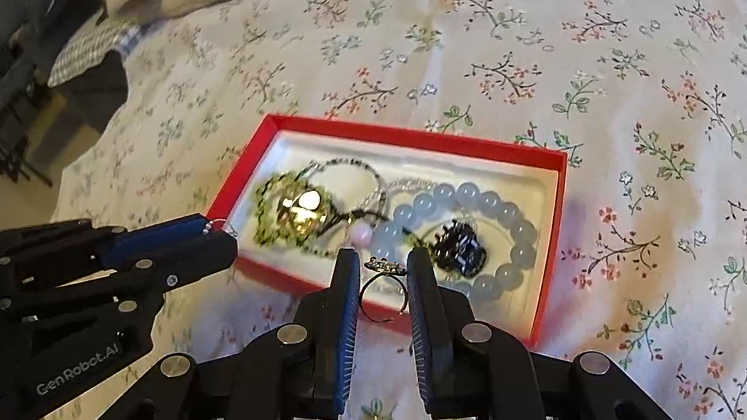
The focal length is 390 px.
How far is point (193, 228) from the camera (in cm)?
16.9
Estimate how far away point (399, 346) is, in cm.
18.8
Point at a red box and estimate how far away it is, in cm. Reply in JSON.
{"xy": [443, 146], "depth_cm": 19.9}
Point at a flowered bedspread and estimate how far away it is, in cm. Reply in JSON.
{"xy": [707, 90], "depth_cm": 21.3}
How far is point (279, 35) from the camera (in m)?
0.409
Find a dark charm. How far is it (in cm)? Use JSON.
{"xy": [457, 251], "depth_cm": 17.2}
